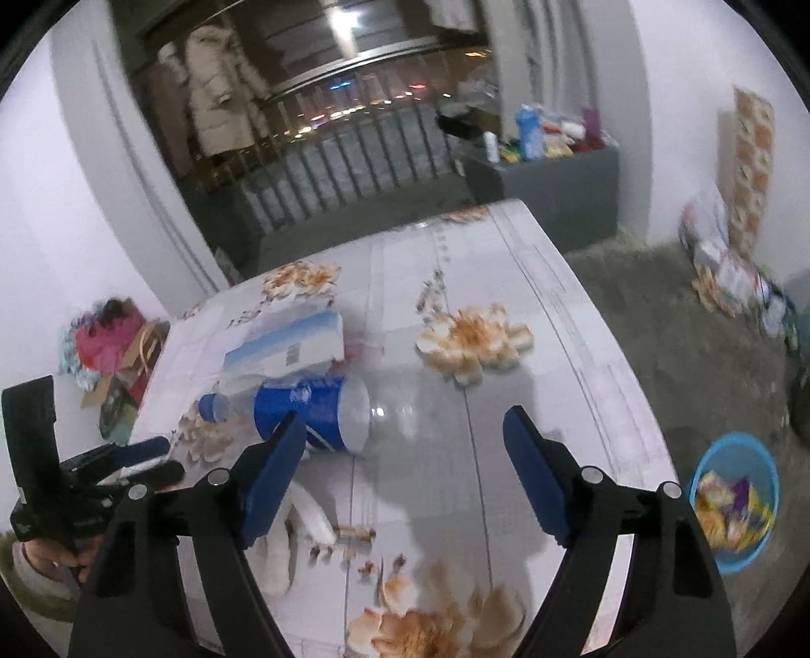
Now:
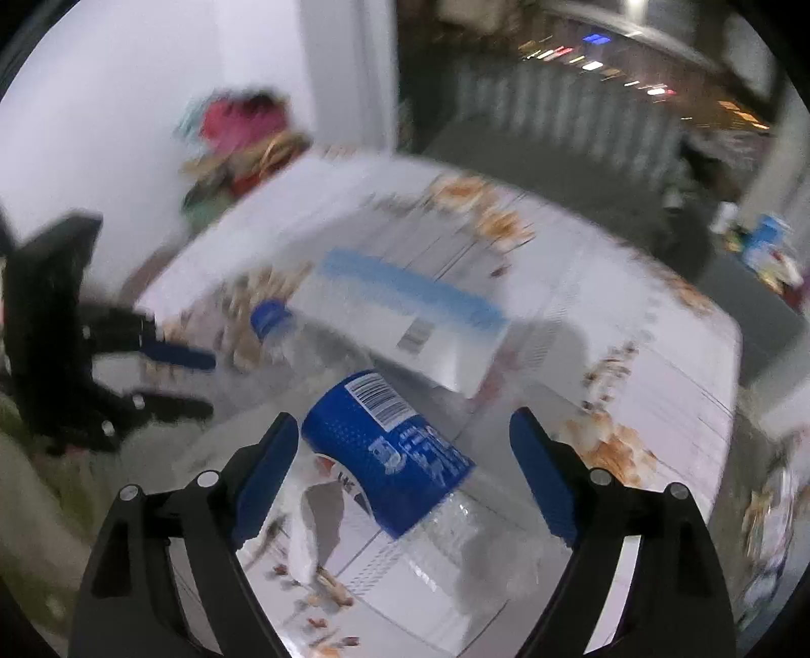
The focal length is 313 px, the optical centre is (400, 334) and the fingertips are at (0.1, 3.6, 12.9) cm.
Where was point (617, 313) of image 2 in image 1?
[417, 263]
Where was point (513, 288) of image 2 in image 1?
[344, 302]
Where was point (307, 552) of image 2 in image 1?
[321, 524]
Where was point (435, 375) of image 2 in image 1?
[313, 362]
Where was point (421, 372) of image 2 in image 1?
[306, 366]
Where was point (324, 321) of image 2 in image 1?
[242, 387]
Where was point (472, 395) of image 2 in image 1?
[341, 358]
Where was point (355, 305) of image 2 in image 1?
[253, 368]
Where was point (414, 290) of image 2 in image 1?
[281, 337]
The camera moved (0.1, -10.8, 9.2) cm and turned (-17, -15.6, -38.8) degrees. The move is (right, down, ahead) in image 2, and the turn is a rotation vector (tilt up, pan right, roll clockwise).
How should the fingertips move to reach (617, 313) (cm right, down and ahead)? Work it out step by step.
Match in image 1: (417, 263)
Lens distortion: large, but it mostly cancels out here
With the camera's turn undone = (417, 263) rotated by (17, 15.6, 38.8) degrees = (591, 217)
Shift in y = 217 - 313 = -96 px
Pixels from centre = 217 - 334 = -117 px
Depth = (focal length * move down - pixels from centre * move ahead) / shift = (313 * (-10.8) - (-117) * 9.2) / (-96) = (-3380.4 - (-1076.4)) / (-96) = -2304 / (-96) = 24.0 cm
Right of the camera: about 20.2 cm
Down from the camera: about -2.0 cm
From the fingertips = (right, down, depth) - fingertips = (20.2, -2.0, 24.0) - (0.1, 3.6, 12.9) = (20.1, -5.6, 11.1) cm
Between the fingers? no
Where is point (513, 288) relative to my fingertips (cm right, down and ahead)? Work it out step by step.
Match in image 1: (344, 302)
Lens distortion: small
With the camera's turn undone = (344, 302) rotated by (17, 15.6, 38.8) degrees = (491, 207)
Shift in y = 207 - 288 = -81 px
Pixels from centre = 207 - 334 = -127 px
Depth = (focal length * move down - pixels from centre * move ahead) / shift = (313 * (-10.8) - (-127) * 9.2) / (-81) = (-3380.4 - (-1168.4)) / (-81) = -2212 / (-81) = 27.3 cm
Right of the camera: about 10.4 cm
Down from the camera: about -4.2 cm
From the fingertips = (right, down, depth) - fingertips = (10.4, -4.2, 27.3) - (0.1, 3.6, 12.9) = (10.3, -7.8, 14.4) cm
Between the fingers? no
